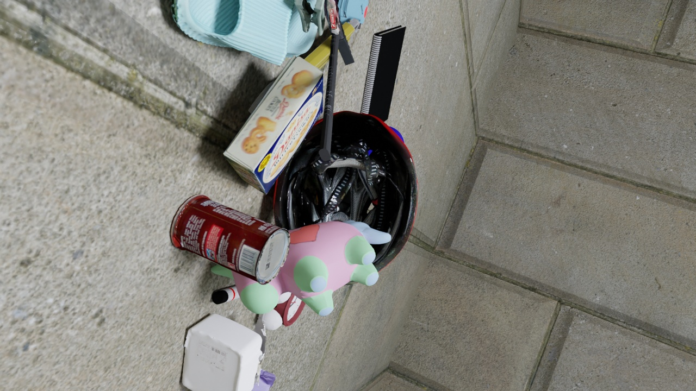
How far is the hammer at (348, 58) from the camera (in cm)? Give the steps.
Opposite edges: (334, 0), (328, 161)
True span across the view: about 18.5 cm
Apparent span = sqrt((334 - 328)^2 + (161 - 0)^2) = 161 px
Focal length: about 500 px
Depth = focal length * true span / apparent span = 500 * 18.5 / 161 = 57.5 cm
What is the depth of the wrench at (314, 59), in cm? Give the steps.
Opposite edges: (249, 112), (359, 25)
True span across the view: about 19.4 cm
Apparent span = sqrt((359 - 249)^2 + (112 - 25)^2) = 140 px
Depth = focal length * true span / apparent span = 500 * 19.4 / 140 = 69.3 cm
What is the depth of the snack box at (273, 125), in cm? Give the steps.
Opposite edges: (317, 67), (242, 178)
True span across the view: about 16.8 cm
Apparent span = sqrt((317 - 242)^2 + (178 - 67)^2) = 134 px
Depth = focal length * true span / apparent span = 500 * 16.8 / 134 = 62.7 cm
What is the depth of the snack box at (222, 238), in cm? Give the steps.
Opposite edges: (173, 216), (284, 262)
True span across the view: about 14.1 cm
Apparent span = sqrt((284 - 173)^2 + (262 - 216)^2) = 120 px
Depth = focal length * true span / apparent span = 500 * 14.1 / 120 = 58.8 cm
